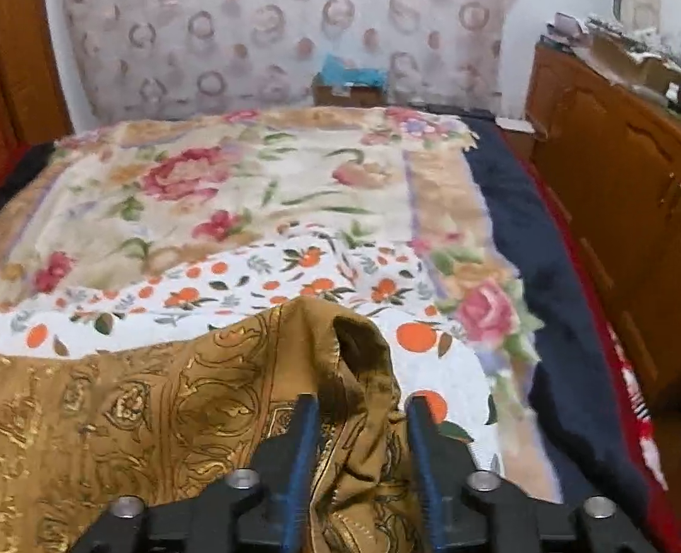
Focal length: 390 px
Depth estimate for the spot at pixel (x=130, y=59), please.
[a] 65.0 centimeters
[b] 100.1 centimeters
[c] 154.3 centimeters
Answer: [c]
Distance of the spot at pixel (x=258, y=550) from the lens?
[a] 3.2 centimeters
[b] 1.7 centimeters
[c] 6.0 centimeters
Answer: [c]
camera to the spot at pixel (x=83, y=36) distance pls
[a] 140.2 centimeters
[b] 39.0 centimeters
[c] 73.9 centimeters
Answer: [a]
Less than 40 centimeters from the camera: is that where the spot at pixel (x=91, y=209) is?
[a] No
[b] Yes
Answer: [a]
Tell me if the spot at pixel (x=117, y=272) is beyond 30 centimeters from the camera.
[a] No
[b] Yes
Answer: [b]
